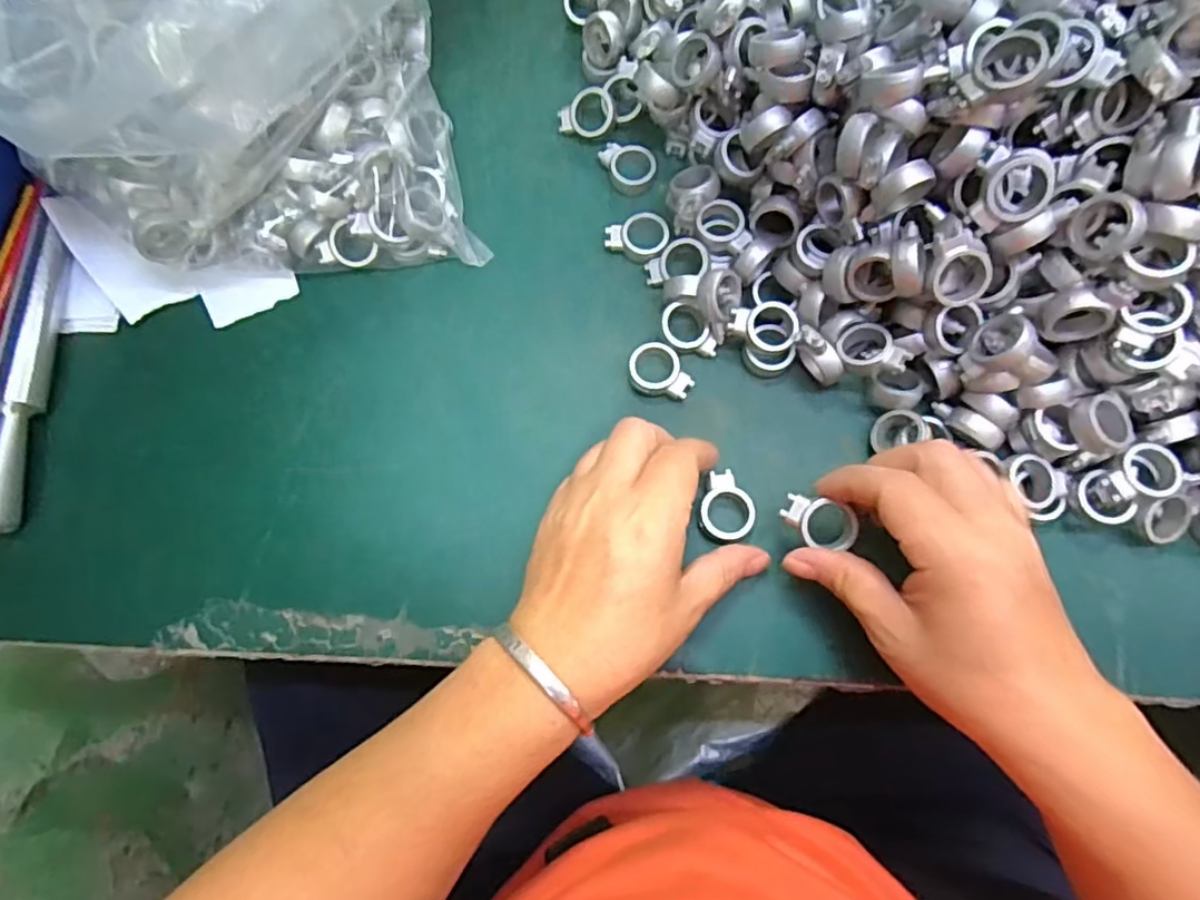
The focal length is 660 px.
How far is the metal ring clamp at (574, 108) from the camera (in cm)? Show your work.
Endpoints: (558, 114), (615, 114)
Physical size ≈ 3.3 cm
Apparent size = 615 − 558 = 57 px
Distance from the camera = focal length × physical size ÷ apparent size = 660 × 3.3 ÷ 57 = 38.2 cm
